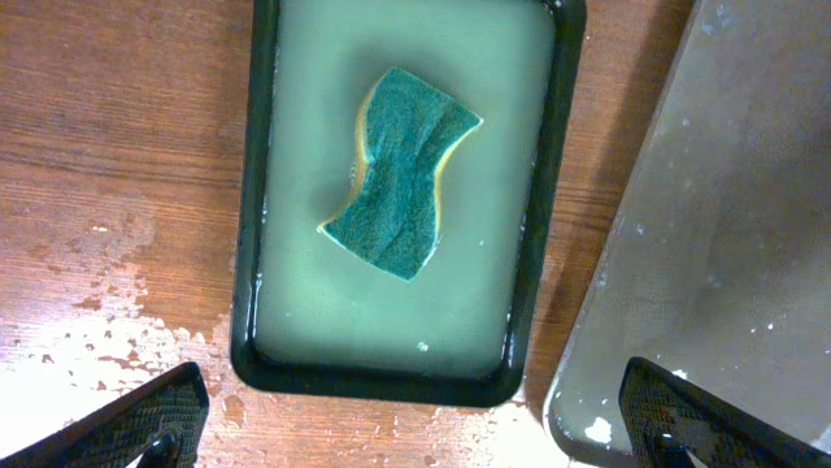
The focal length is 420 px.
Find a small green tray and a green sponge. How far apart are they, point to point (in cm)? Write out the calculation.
Small green tray: at (273, 377), depth ≈ 28.9 cm
Green sponge: at (413, 124), depth ≈ 25.6 cm
Offset in the image plane ≈ 19.2 cm
Depth offset = 28.9 - 25.6 = 3.3 cm
Total distance = sqrt(offset in the image plane^2 + depth offset^2) = sqrt(19.2^2 + 3.3^2) = 19.5 cm
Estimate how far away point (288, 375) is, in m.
0.29
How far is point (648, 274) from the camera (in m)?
0.32
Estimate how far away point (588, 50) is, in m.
0.29
